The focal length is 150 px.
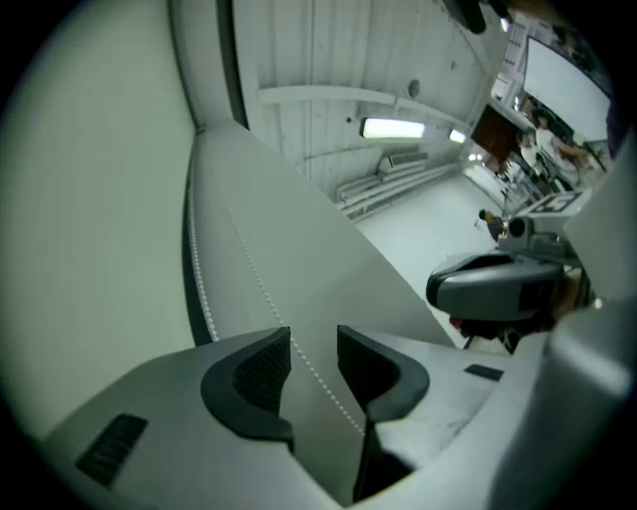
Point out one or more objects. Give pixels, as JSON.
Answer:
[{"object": "bead chain", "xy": [272, 306]}]

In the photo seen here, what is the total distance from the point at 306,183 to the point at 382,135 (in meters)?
1.603

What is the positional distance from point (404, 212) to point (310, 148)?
204.4 centimetres

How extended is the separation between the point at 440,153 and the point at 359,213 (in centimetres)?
306.9

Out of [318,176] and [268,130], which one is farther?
[318,176]

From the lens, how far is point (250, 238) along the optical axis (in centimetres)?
20.3

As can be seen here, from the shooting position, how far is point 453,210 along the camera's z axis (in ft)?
8.428

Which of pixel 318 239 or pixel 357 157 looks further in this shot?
pixel 357 157

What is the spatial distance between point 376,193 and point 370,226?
0.523 metres

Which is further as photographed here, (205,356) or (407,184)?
(407,184)

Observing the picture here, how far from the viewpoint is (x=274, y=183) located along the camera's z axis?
266mm

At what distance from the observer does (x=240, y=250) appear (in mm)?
193

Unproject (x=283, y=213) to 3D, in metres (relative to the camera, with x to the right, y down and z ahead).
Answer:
(-0.055, -0.065, 0.228)

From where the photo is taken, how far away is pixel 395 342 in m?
0.076

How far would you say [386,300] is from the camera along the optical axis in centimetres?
16.8

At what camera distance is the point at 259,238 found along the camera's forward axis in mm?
204

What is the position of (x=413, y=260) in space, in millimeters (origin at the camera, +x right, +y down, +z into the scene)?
(1430, 86, 2036)

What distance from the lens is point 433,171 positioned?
251.6 centimetres
